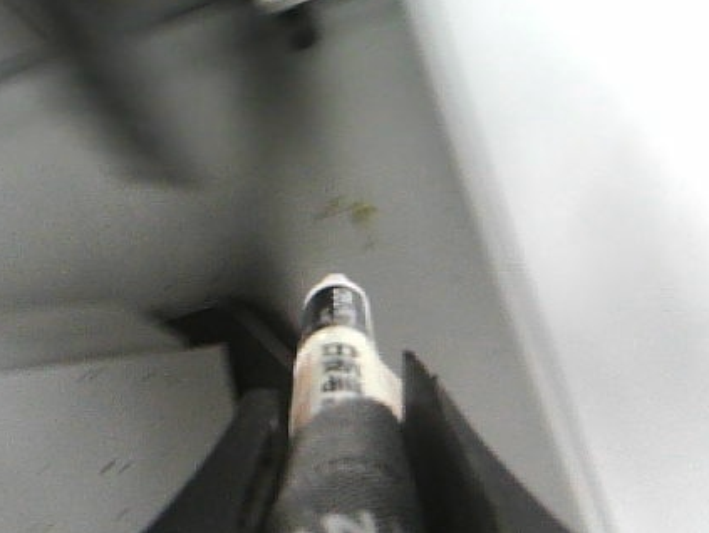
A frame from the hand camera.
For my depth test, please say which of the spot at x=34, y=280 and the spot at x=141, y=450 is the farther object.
The spot at x=34, y=280.

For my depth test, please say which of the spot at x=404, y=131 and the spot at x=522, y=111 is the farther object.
The spot at x=404, y=131.

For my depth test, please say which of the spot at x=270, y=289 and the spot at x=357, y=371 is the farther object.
The spot at x=270, y=289.

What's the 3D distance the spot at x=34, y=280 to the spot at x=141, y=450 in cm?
58.6 centimetres.

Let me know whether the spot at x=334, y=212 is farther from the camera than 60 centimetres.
Yes.

